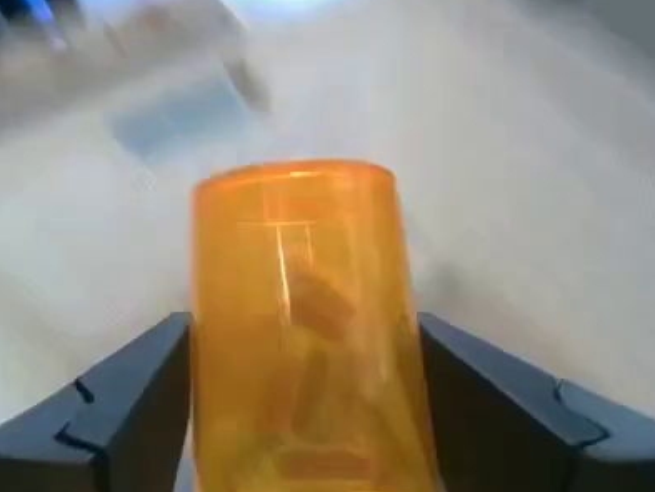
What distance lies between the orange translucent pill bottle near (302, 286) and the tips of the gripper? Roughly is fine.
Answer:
1 in.
